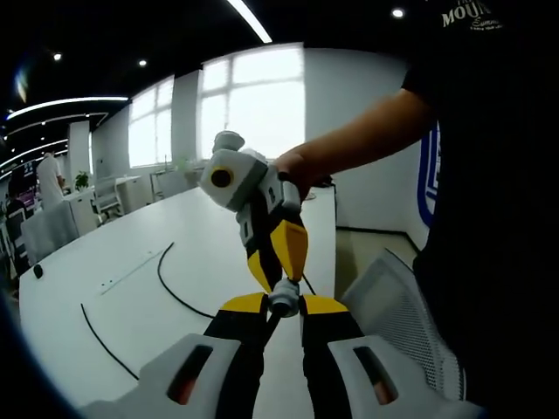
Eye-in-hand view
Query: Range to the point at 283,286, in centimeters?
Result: about 12.1 cm
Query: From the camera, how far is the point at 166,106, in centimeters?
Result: about 277.0 cm
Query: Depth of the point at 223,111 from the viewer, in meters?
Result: about 2.547 m
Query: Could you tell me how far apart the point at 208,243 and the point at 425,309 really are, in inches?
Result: about 25.9 in
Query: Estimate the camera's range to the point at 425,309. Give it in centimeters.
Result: about 16.9 cm
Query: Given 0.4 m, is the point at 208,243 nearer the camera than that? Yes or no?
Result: no
